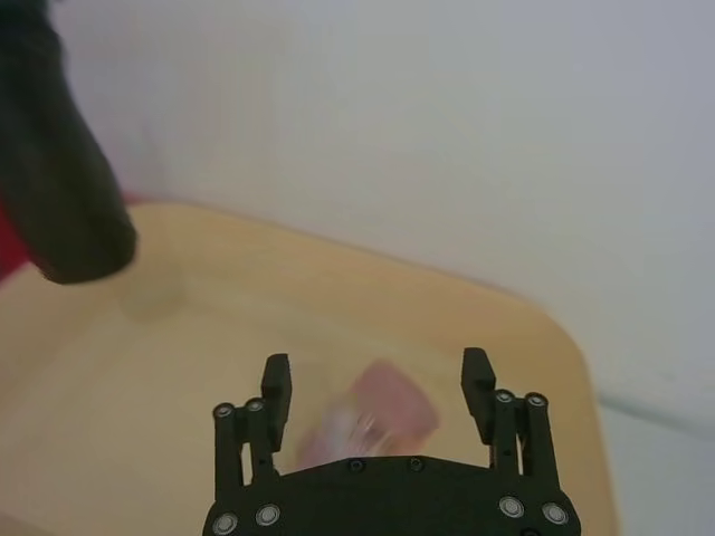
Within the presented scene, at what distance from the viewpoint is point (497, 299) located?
0.305 meters

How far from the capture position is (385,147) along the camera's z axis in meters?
0.288

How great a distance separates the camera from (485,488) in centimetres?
10.3

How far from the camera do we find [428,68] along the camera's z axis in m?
0.251

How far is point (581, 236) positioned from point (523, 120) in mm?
90

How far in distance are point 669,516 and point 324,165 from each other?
1.110ft

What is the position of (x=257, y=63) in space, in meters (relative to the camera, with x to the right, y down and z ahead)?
(-0.065, -0.131, 0.279)

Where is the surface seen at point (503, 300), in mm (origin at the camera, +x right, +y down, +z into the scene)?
(99, 23, 304)

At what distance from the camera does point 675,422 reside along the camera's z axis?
34.5cm

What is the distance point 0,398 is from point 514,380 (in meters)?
0.340

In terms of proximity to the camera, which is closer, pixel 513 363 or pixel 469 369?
pixel 469 369

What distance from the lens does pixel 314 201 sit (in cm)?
33.2

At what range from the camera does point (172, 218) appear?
34.0 cm

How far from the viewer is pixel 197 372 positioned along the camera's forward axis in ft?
1.026

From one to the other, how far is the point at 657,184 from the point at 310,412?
0.259 metres

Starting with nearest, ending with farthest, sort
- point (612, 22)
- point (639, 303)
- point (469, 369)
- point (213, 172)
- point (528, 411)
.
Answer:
1. point (528, 411)
2. point (469, 369)
3. point (612, 22)
4. point (639, 303)
5. point (213, 172)

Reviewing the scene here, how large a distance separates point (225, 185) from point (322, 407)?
0.186m

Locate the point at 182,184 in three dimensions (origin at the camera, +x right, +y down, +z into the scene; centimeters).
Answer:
(-14.6, -6.9, 36.1)

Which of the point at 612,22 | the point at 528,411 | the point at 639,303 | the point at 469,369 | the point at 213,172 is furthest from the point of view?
the point at 213,172

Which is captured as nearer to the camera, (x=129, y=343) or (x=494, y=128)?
(x=494, y=128)

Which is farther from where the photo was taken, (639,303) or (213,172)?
(213,172)

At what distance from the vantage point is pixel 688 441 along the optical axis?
339 millimetres
